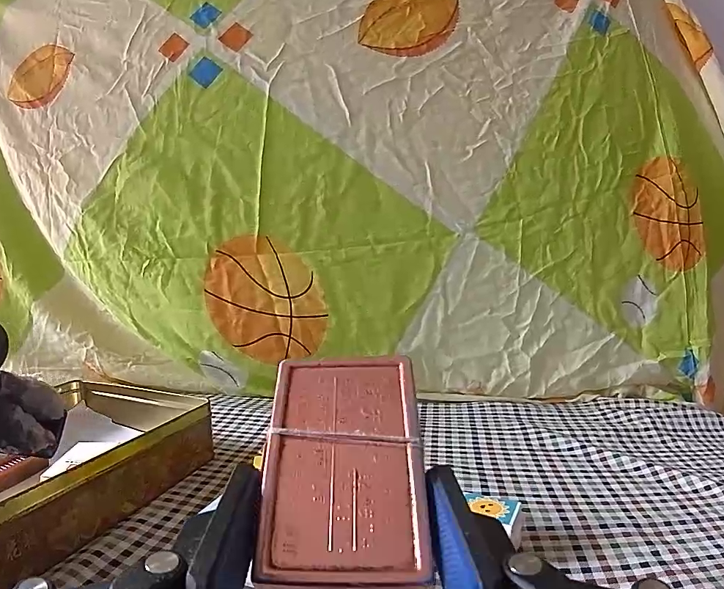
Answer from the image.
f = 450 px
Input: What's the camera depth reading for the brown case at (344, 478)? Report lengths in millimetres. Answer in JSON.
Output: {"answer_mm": 106}
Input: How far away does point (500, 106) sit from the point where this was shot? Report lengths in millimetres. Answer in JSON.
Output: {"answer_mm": 522}
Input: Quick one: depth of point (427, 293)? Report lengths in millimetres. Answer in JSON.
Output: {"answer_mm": 530}
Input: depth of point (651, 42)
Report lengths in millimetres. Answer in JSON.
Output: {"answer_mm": 511}
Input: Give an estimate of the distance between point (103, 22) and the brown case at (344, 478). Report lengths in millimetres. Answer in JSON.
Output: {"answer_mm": 745}
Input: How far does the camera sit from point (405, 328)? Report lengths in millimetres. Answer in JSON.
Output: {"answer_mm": 532}
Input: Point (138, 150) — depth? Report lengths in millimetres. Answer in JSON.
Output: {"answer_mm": 527}
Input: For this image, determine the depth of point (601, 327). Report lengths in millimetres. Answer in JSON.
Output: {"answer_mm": 522}
